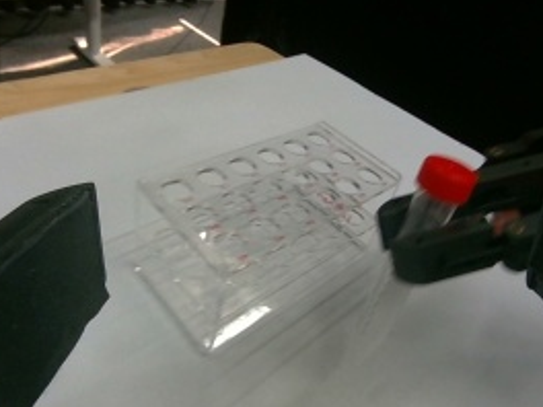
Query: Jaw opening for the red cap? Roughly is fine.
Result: 0.02 m
